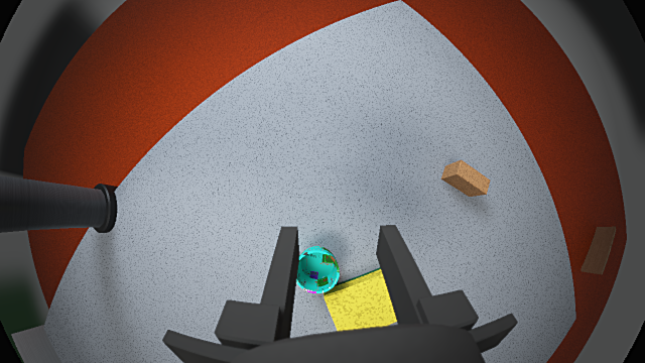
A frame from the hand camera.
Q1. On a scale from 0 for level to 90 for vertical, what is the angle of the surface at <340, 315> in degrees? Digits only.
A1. 0

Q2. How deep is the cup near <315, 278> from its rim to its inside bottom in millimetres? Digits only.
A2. 38

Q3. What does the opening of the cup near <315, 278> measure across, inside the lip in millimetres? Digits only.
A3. 43

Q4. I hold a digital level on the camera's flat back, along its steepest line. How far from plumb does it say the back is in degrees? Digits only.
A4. 82

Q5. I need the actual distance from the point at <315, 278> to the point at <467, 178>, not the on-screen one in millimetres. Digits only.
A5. 221

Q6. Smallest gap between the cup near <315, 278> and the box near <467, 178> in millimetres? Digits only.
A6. 172

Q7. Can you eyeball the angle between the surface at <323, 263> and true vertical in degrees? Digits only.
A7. 90

